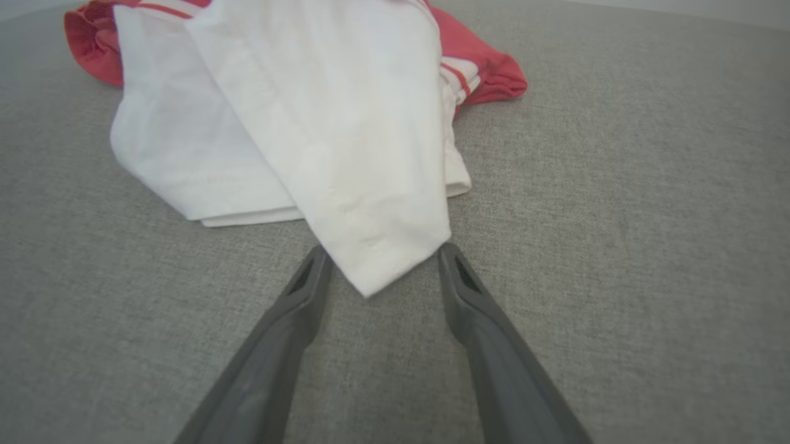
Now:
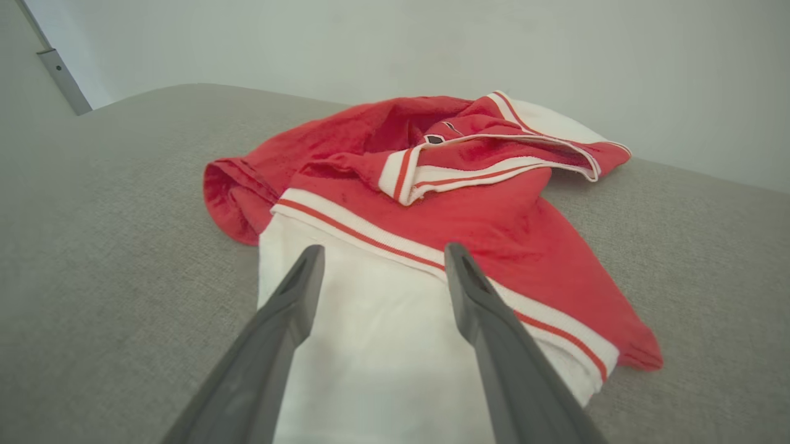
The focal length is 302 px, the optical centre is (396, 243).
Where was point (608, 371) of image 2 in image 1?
[467, 89]
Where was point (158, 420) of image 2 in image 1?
[64, 227]
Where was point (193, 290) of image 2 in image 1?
[78, 134]
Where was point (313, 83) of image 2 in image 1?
out of view
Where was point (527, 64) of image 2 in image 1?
out of view
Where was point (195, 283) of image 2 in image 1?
[80, 129]
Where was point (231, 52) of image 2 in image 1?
out of view
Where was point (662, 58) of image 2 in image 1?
out of view
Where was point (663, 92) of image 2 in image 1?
out of view
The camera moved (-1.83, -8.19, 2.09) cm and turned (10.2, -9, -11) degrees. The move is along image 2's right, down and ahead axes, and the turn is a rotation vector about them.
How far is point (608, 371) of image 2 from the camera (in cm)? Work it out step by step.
Same point in image 1: (467, 89)
Lens distortion: small
Without the rotation = (467, 89) rotated by (-10.2, 9, 11) degrees = (536, 165)
Shift in y = 165 − 371 = -206 px
Pixels from centre = 165 − 243 = -78 px
Depth = (focal length × move down − pixels from centre × move ahead) / shift = (302 × (-8.19) − (-78) × 2.09) / (-206) = (-2473.38 − (-163.02)) / (-206) = -2310.36 / (-206) = 11.2 cm
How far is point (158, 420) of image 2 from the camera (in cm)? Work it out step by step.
Same point in image 1: (64, 227)
Lens distortion: too large to triangulate
Depth by eye ≈ 12.1 cm
